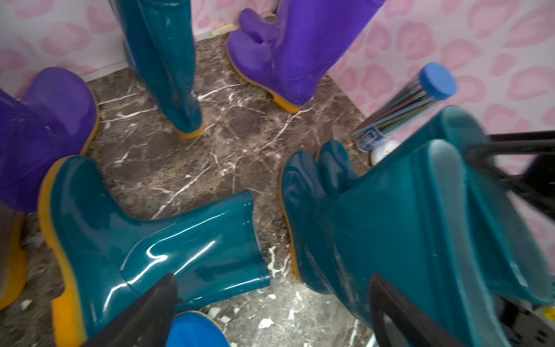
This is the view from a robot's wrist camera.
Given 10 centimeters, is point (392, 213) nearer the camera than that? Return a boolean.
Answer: False
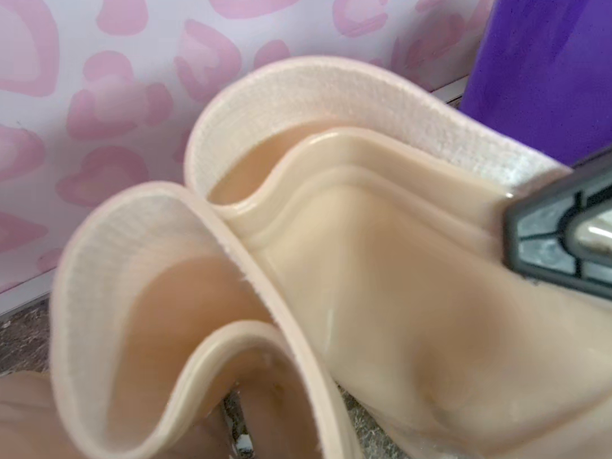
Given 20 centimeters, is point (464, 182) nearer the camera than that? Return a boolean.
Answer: True
